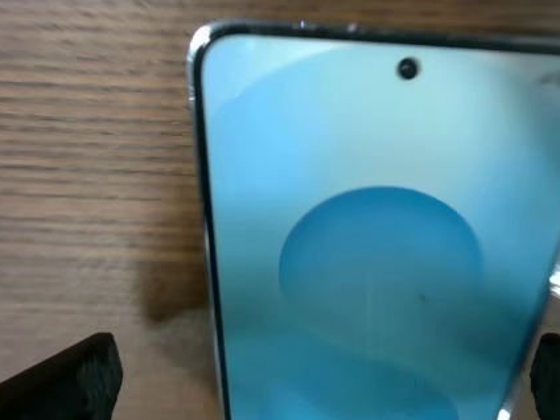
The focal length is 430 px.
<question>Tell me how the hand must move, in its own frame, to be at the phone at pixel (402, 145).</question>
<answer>1.3 cm to the right, 4.8 cm up and 0.1 cm forward, gripper frame.</answer>
